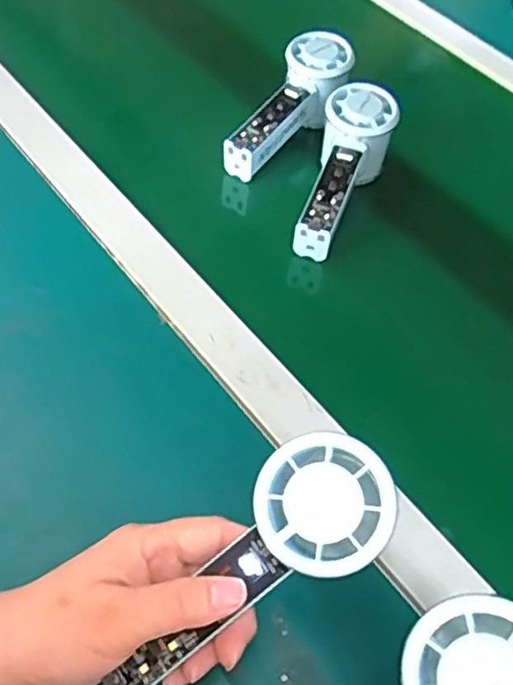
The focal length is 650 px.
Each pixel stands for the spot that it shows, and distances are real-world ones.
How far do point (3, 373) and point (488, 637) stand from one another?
12.68 inches

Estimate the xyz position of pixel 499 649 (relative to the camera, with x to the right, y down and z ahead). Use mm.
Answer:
(86, 109, 227)

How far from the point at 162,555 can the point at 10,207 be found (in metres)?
0.32

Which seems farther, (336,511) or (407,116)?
(407,116)

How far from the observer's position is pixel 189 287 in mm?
485

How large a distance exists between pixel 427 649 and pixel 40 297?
1.116 feet

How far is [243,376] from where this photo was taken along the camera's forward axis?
429 mm

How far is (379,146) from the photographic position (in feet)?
1.74

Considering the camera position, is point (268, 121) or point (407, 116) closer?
point (268, 121)

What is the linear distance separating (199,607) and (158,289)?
0.909 ft

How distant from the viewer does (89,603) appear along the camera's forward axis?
0.26 meters

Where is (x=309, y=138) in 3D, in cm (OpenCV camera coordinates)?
(4.8, -18.5, 60.6)

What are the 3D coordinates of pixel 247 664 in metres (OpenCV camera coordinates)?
(-0.004, 0.164, 0.325)

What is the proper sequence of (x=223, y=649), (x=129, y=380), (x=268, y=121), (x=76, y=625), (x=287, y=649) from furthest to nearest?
(x=268, y=121) → (x=129, y=380) → (x=287, y=649) → (x=223, y=649) → (x=76, y=625)

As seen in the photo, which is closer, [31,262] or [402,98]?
[31,262]

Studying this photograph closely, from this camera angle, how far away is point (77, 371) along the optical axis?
426 mm

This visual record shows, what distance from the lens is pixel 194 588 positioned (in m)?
0.27

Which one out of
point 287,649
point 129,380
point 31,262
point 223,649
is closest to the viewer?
point 223,649

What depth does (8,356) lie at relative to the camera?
42.8 centimetres

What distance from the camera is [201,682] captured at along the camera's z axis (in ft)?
1.05

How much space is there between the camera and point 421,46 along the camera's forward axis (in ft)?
3.17

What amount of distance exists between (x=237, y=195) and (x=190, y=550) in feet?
1.16

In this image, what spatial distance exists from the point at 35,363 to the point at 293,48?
347 mm
